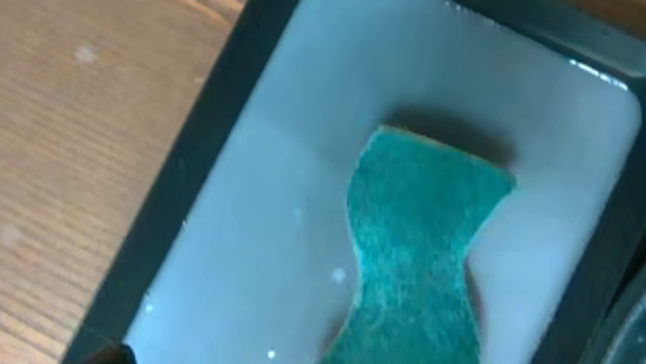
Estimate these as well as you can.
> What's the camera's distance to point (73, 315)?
The camera is 33.0 centimeters from point (73, 315).
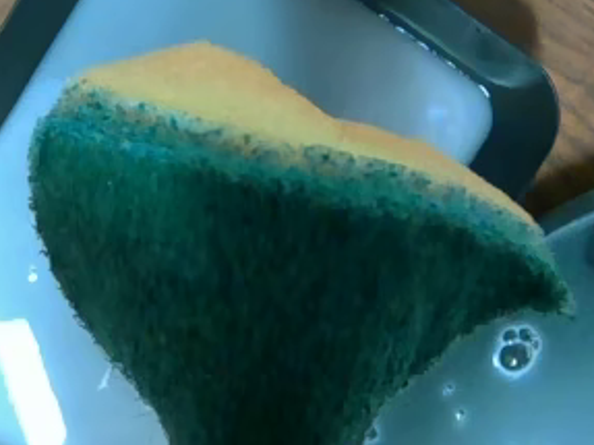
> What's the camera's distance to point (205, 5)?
The camera is 26.3 centimeters from point (205, 5).
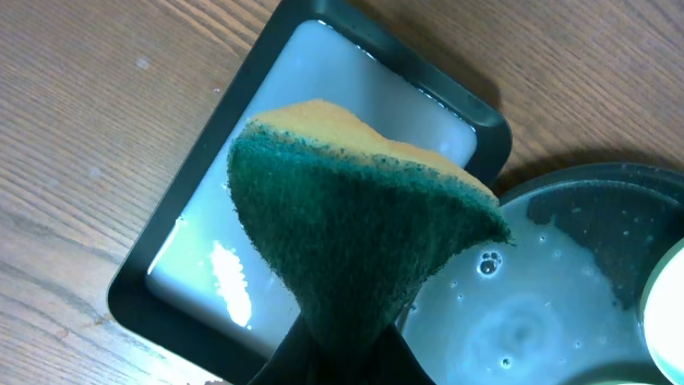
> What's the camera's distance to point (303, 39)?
The camera is 26.5 centimeters from point (303, 39).
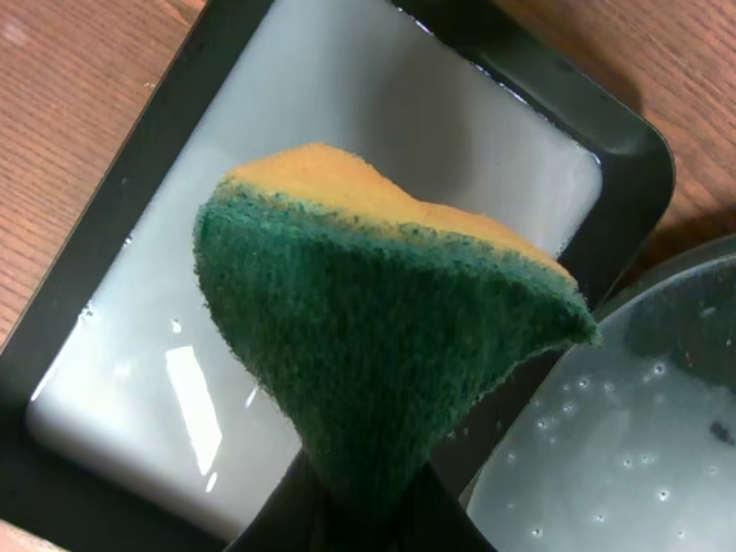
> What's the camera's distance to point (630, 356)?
The camera is 25.0 centimeters from point (630, 356).
